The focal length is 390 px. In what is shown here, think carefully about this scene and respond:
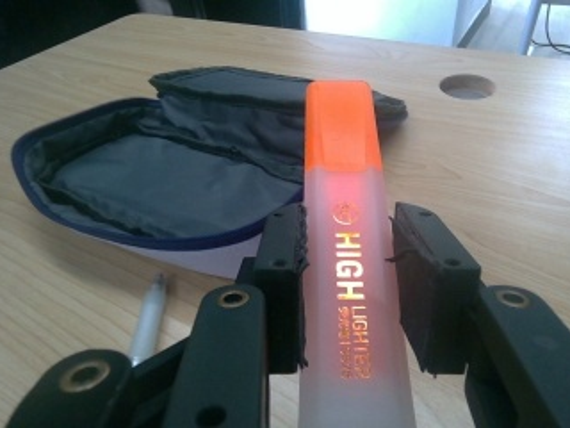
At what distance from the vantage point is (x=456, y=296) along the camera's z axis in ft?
0.233

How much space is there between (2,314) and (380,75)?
35.4 cm

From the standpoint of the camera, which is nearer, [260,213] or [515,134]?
[260,213]

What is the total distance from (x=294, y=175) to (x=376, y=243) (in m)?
0.180

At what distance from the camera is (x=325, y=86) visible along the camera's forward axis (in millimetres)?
148

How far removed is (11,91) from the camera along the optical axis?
46.8cm

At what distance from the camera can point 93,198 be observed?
0.905 feet

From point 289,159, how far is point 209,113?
0.087 m

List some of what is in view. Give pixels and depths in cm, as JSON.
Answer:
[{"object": "highlighter", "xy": [344, 259], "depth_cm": 9.2}]

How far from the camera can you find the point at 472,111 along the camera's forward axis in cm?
31.3

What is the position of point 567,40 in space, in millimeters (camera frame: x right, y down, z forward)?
(1316, -812, 1690)

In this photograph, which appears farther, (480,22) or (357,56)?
(480,22)

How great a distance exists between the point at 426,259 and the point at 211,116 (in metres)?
0.274

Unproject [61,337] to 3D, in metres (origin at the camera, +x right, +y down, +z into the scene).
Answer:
(-0.118, 0.066, 0.214)

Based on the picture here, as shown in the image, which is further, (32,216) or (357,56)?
(357,56)

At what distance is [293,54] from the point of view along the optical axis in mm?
447

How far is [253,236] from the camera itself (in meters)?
0.189

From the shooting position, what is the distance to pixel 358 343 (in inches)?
3.21
